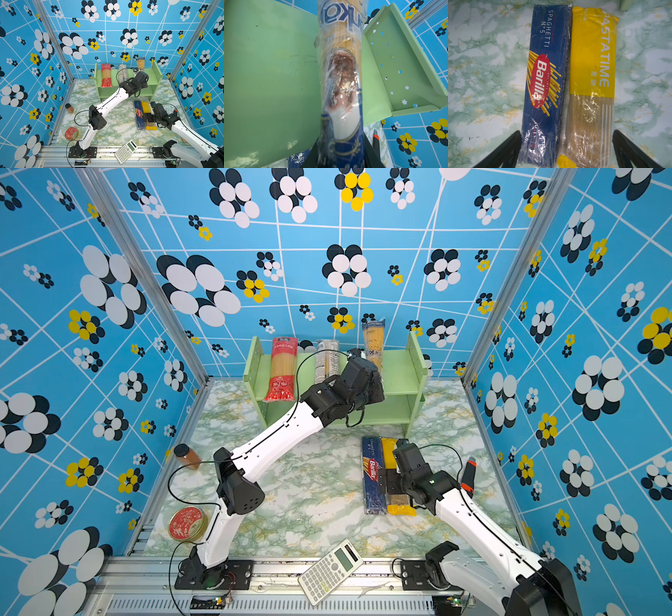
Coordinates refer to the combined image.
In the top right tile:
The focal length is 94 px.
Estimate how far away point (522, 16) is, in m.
0.218
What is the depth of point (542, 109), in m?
0.148
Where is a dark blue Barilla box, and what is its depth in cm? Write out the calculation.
Pixel: (545, 72)
Endpoints: (526, 83), (564, 87)
Apparent size = sqrt((564 - 526)^2 + (87 - 83)^2) = 38 px
Real size: about 6.6 cm
Depth = focal length * real size / apparent size = 94 * 6.6 / 38 = 16.3 cm
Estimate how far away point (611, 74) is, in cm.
15.3
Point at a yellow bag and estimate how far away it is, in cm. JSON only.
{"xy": [592, 58], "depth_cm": 15.6}
